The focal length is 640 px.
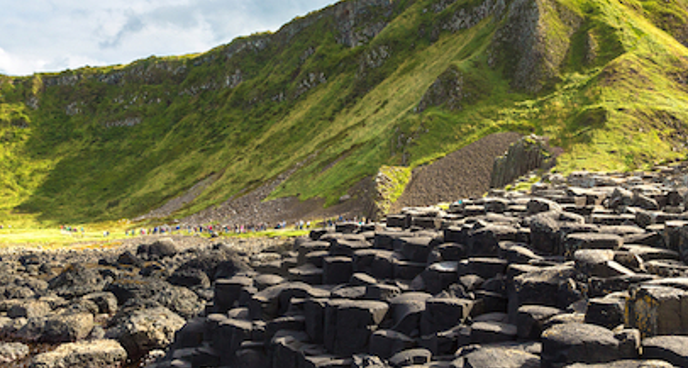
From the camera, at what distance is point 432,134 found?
7171 centimetres

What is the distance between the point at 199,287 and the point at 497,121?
45.4 meters

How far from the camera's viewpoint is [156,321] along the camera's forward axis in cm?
2681

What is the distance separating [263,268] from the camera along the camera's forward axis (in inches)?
744

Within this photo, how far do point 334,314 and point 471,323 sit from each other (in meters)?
3.08

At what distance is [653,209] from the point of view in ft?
51.8

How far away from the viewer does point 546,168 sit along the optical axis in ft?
179

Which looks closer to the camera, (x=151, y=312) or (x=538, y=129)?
(x=151, y=312)

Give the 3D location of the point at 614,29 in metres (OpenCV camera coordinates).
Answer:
(33.86, -19.26, 77.70)

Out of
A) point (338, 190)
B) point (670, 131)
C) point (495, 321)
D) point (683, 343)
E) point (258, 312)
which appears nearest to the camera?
point (683, 343)

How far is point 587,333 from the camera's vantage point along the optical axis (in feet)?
25.8

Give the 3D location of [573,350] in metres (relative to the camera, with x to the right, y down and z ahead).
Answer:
(2.75, 1.98, 7.62)

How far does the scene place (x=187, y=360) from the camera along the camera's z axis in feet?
53.1

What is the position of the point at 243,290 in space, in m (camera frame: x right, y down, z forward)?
(-2.72, 2.90, 17.64)

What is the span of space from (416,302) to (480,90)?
68271 mm

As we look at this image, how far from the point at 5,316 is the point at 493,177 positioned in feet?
137

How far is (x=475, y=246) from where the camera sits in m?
14.1

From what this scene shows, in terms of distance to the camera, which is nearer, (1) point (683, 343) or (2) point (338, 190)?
(1) point (683, 343)

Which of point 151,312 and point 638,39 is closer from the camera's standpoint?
point 151,312

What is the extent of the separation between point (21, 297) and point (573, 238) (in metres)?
34.7

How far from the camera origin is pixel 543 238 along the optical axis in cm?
1324

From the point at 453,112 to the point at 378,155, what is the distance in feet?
33.6

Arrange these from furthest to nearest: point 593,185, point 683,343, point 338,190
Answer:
point 338,190
point 593,185
point 683,343
